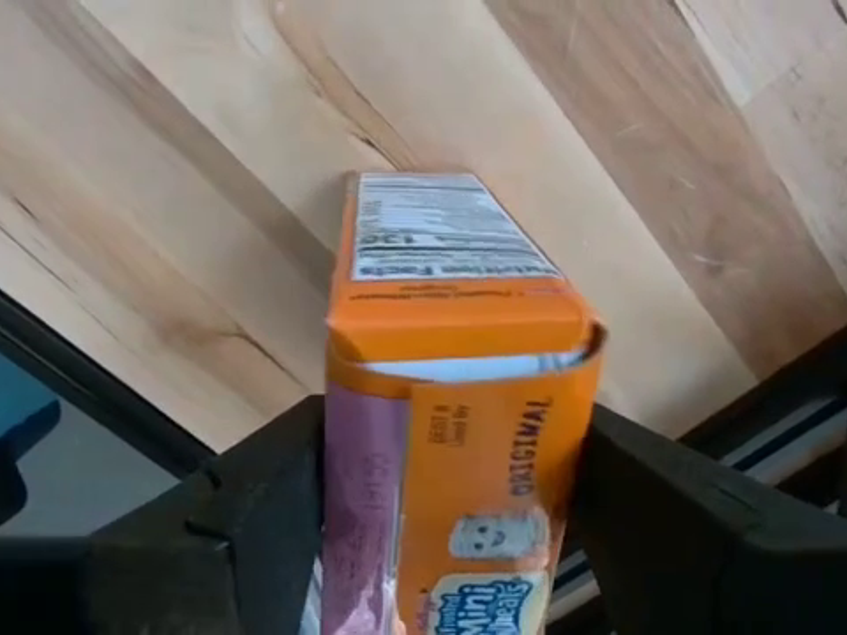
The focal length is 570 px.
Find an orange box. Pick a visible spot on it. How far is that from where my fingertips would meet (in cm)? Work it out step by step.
Where the fingertips would meet: pixel (451, 414), depth ≈ 10.9 cm
Orange box: pixel (468, 334), depth ≈ 7.6 cm
Ahead = object depth - fingertip depth = 7.6 - 10.9 = -3.3 cm
Right of the fingertips ≈ -0.1 cm
Down from the fingertips ≈ -1.6 cm
Distance = √(ahead² + right² + down²) = √((-3.3)² + (-0.1)² + (-1.6)²) = 3.7 cm
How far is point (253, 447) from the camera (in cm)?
8.1
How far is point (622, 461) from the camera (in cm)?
7.9
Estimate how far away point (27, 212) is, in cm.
19.3
